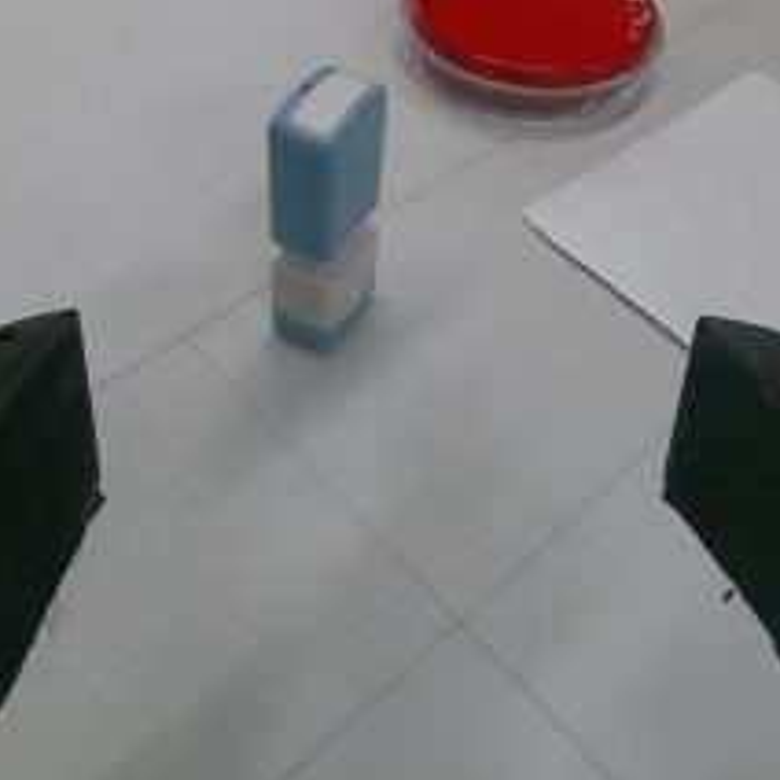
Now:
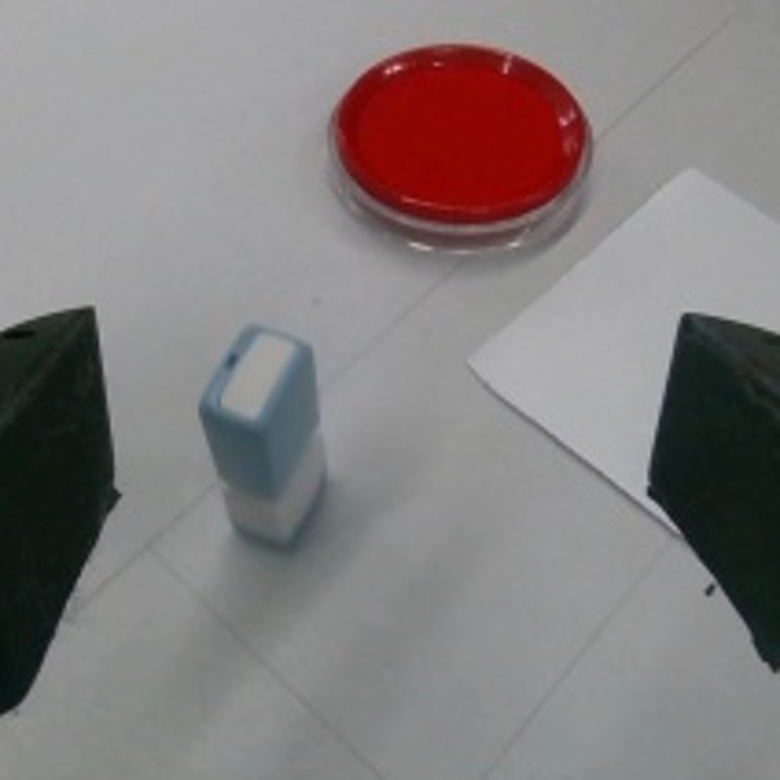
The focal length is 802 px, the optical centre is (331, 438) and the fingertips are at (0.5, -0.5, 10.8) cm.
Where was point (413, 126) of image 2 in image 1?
out of view
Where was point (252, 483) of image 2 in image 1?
[305, 242]
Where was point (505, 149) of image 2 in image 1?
[575, 21]
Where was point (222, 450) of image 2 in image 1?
[282, 192]
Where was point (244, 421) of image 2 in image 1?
[314, 138]
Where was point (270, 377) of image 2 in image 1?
[342, 105]
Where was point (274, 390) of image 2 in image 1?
[346, 112]
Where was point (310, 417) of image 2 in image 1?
[371, 188]
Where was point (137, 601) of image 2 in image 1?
[168, 382]
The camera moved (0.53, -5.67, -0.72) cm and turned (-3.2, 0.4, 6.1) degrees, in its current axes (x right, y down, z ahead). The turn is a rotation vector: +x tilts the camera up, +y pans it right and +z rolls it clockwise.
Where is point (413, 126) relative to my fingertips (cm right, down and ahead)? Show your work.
Same point in image 1: out of view, so can't triangulate
Depth by eye: about 24.3 cm
Right of the camera = (x - centre x) * depth / focal length = (413 - 331) * 24.3 / 802 = 2.5 cm
Down from the camera = (y - centre y) * depth / focal length = (126 - 438) * 24.3 / 802 = -9.5 cm
Offset = (right, down, depth) - fingertips = (2.5, -9.5, 24.3) - (0.5, -0.5, 10.8) = (2.0, -9.0, 13.5) cm
Is that point where the fingertips would close? no
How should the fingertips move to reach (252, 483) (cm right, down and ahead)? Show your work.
Same point in image 1: (305, 242)
Lens distortion: small
Corrected for the turn = (305, 242) rotated by (3.2, -0.4, -6.1) degrees = (276, 198)
Parallax in y = 198 - 483 = -285 px
Pixels from centre = 198 - 438 = -240 px
Depth = (focal length * move down - pixels from centre * move ahead) / parallax = (802 * (-5.67) - (-240) * (-0.72)) / (-285) = (-4547.34 - 172.8) / (-285) = -4720.14 / (-285) = 16.6 cm
Right of the camera = (x - centre x) * depth / focal length = (252 - 331) * 16.6 / 802 = -1.6 cm
Down from the camera = (y - centre y) * depth / focal length = (483 - 438) * 16.6 / 802 = 0.9 cm
Offset = (right, down, depth) - fingertips = (-1.6, 0.9, 16.6) - (0.5, -0.5, 10.8) = (-2.1, 1.4, 5.8) cm
Is that point where the fingertips would close? no
